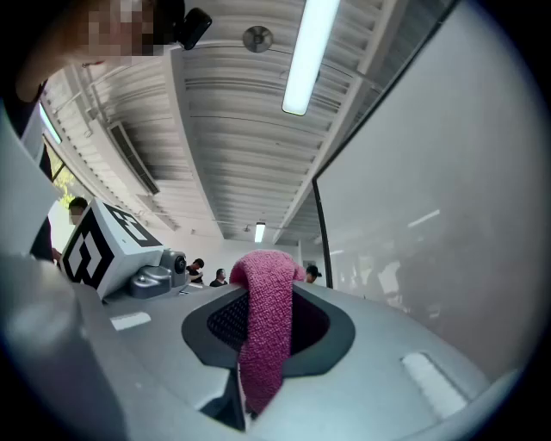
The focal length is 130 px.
Find the depth of the cloth at (x=263, y=327). Report lengths in meters.
Answer:
Around 0.07 m.
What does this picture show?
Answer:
A wide-angle view from a gripper with a pink cloth at its dark jaws, in a room with a white ribbed ceiling, a cube with black-and-white markers on the left, and several people.
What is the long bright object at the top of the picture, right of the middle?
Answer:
A ceiling light
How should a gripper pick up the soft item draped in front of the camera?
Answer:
Pinch a fold of the fabric firmly and lift it slowly so it doesn't slip out.
Let me check the distance from the cloth at (x=263, y=327) to point (x=320, y=162). Report lengths in meters.
Answer:
About 1.79 m, straight-line.
